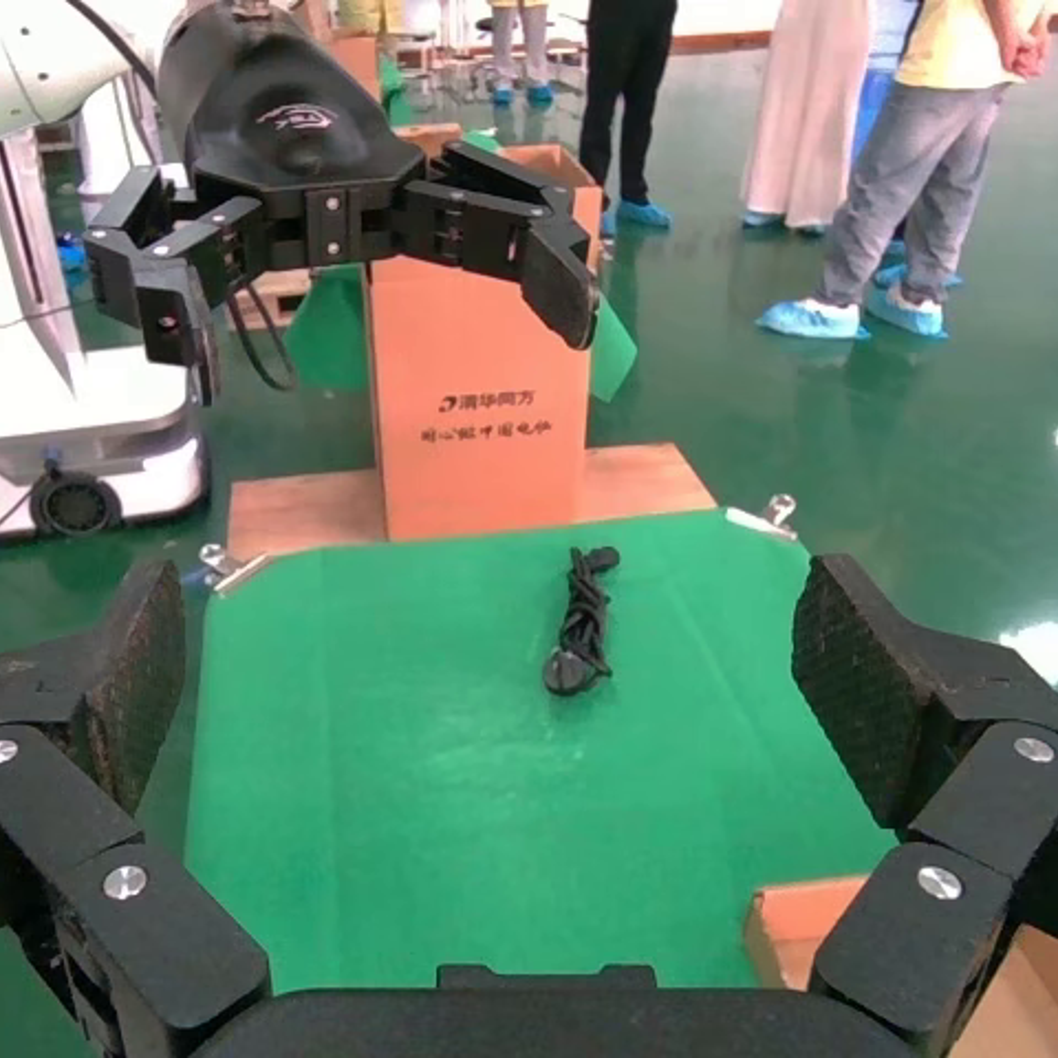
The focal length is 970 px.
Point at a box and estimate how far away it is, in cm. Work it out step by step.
Position in the image: (477, 375)
Opposite edges: (374, 400), (587, 392)
Span in pixels = √((587 - 374)² + (400 - 392)²) = 213 px
Physical span ≈ 31.5 cm
Distance = focal length × physical span / span in pixels = 970 × 31.5 / 213 = 143.5 cm
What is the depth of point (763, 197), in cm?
318.1
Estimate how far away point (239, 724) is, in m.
0.81
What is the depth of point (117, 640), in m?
0.12
